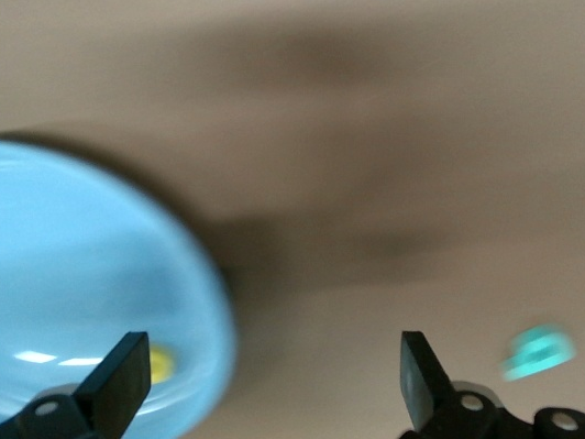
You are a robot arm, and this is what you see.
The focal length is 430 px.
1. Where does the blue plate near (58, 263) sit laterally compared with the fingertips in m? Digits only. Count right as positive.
-0.114
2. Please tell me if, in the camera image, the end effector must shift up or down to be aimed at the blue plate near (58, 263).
up
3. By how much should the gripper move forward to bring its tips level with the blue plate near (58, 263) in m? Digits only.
0.051
